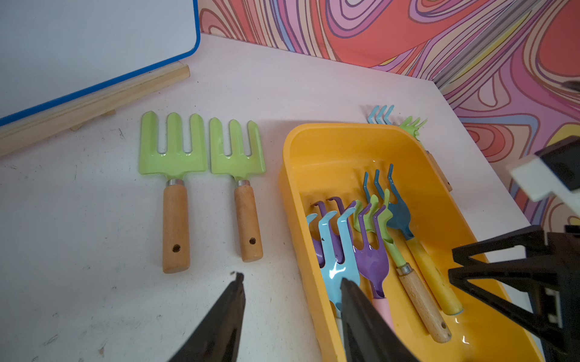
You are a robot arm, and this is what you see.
Q: Give me the fingertip distance to the green hand rake seen at (174, 162).
Options: 30 millimeters | 207 millimeters | 109 millimeters | 58 millimeters
A: 207 millimeters
